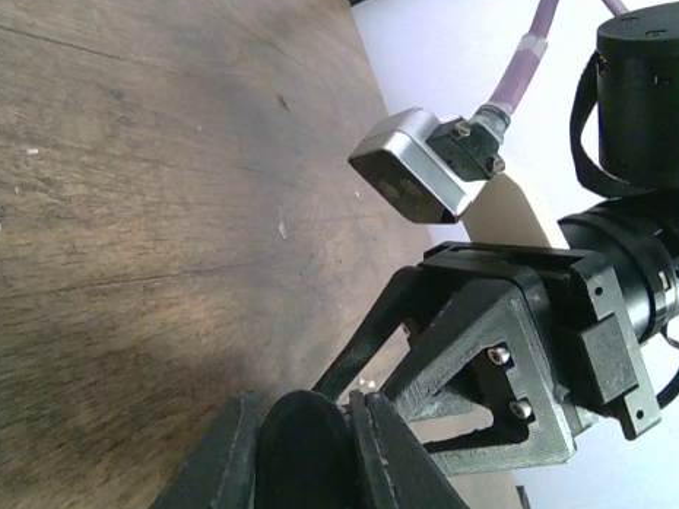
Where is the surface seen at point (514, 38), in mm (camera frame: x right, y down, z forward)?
(230, -284, 750)

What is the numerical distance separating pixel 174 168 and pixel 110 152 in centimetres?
3.5

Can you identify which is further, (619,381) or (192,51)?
(192,51)

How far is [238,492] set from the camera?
0.064 m

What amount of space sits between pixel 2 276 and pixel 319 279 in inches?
7.82

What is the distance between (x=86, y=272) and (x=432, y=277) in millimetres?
143

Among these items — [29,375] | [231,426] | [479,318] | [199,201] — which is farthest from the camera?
[199,201]

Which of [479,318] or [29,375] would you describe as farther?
[479,318]

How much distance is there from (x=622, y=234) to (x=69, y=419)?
199mm

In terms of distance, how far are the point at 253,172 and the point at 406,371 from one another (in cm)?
12.7

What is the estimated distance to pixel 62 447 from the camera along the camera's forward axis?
120 millimetres

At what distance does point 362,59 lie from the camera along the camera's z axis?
712 mm

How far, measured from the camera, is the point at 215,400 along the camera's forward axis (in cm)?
18.0

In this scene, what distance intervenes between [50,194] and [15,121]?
0.020 meters

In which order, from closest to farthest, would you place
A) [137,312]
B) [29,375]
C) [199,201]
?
[29,375] < [137,312] < [199,201]

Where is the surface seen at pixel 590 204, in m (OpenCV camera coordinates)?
(0.319, -0.064, 0.746)

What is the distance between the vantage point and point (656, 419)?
0.197m

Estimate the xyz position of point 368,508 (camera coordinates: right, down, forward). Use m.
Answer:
(0.003, 0.027, 0.062)

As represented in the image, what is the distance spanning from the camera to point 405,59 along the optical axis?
0.784 meters

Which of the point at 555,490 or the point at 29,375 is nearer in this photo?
the point at 29,375

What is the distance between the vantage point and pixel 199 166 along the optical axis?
0.218 m

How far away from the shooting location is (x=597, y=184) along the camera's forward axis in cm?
25.3

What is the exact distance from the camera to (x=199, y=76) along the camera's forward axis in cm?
24.3
